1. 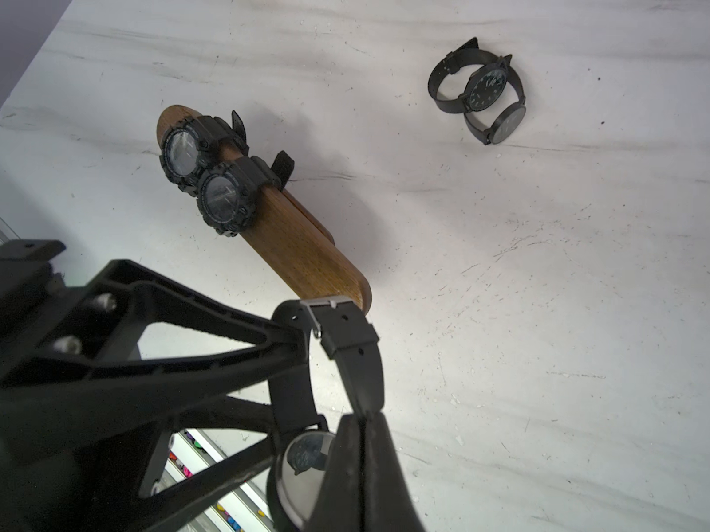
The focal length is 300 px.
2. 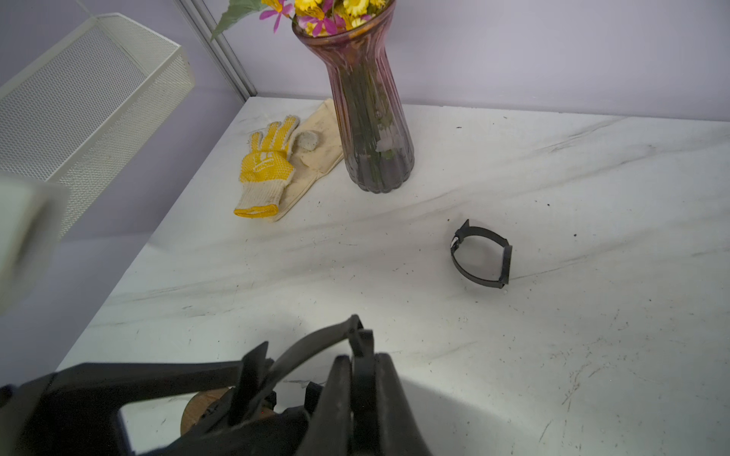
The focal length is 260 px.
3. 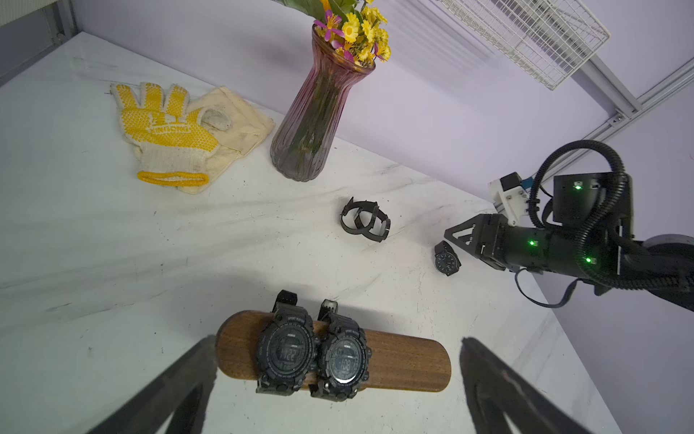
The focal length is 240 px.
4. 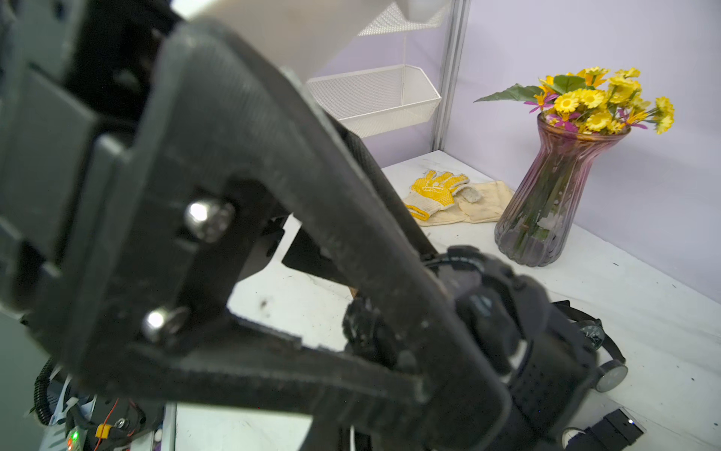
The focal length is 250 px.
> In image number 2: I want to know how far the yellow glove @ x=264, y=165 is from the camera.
From where the picture was taken, the yellow glove @ x=264, y=165 is about 17.0 in away.
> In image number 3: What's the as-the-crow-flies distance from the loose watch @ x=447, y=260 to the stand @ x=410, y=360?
Going straight from the loose watch @ x=447, y=260 to the stand @ x=410, y=360 covers 10.9 in.
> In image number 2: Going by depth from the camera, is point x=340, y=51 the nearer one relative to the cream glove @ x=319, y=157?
yes
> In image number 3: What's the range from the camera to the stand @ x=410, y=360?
The camera depth at the stand @ x=410, y=360 is 10.4 in.
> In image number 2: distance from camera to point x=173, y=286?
Point x=173, y=286 lies at roughly 15.6 in from the camera.
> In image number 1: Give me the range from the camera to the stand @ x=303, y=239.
The depth of the stand @ x=303, y=239 is 9.8 in.
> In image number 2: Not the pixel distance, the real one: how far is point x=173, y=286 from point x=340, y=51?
Straight-line distance, point x=173, y=286 to point x=340, y=51: 15.6 in.
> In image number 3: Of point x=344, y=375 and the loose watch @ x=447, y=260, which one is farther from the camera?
Of the loose watch @ x=447, y=260 and point x=344, y=375, the camera is farther from the loose watch @ x=447, y=260.
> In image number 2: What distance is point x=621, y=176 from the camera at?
The camera is separated from point x=621, y=176 by 12.5 in.
